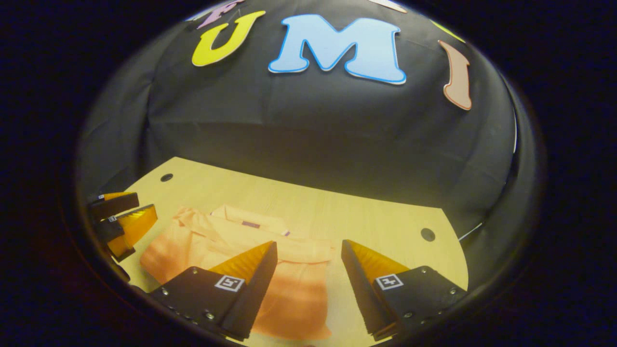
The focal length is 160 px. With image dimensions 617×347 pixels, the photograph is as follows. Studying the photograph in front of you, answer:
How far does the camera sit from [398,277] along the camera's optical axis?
6.3 centimetres

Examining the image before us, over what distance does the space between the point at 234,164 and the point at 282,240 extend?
316mm

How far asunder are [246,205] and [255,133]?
212 mm

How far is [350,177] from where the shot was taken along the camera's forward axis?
0.404 meters

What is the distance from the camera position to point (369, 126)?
1.077ft

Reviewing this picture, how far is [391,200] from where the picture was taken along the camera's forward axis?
0.419 metres

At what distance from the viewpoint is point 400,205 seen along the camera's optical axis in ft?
1.286

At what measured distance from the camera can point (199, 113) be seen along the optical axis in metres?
0.371

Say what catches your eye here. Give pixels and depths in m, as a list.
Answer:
- collar (250, 219): 0.294 m

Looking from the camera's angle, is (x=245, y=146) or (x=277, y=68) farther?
(x=245, y=146)

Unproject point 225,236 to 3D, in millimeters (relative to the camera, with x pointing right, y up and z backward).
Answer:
(-157, -125, -240)

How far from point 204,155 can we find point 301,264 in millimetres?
495

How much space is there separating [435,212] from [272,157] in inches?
21.49

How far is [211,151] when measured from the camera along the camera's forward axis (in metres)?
0.432

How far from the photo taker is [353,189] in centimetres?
42.2

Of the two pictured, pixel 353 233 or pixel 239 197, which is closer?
pixel 353 233

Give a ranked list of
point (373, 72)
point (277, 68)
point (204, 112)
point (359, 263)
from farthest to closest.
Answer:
point (204, 112) > point (277, 68) > point (373, 72) > point (359, 263)

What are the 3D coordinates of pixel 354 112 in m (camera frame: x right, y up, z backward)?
(0.105, 0.172, -0.317)
